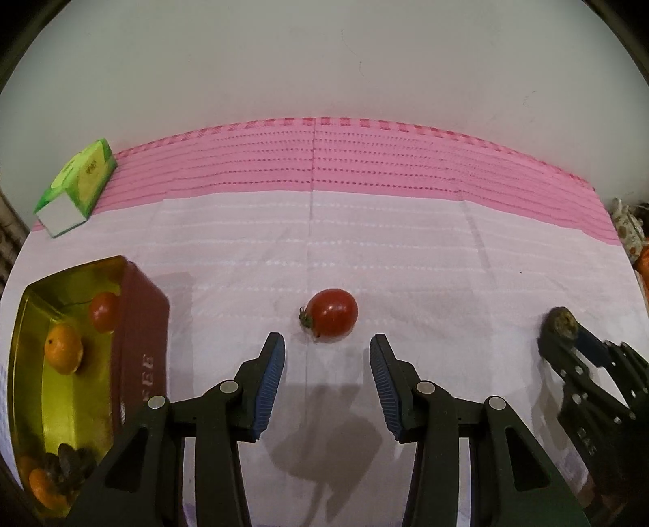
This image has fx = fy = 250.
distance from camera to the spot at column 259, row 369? 88 mm
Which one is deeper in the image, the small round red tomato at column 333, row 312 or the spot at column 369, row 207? The spot at column 369, row 207
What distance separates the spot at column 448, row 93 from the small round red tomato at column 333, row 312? 302 mm
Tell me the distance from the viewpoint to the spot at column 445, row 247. 180 mm
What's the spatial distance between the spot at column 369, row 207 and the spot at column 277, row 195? 81 mm
